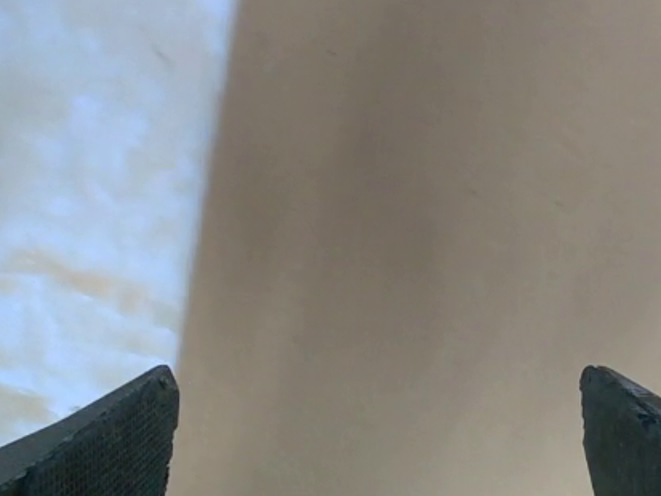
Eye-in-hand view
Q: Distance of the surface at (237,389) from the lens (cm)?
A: 24.2
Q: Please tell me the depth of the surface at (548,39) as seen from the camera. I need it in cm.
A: 22.3
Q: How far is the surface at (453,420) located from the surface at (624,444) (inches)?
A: 4.8
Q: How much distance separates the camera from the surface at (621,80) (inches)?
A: 8.7
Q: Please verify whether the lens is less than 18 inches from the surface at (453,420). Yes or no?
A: yes
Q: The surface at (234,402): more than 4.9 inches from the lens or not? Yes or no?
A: yes
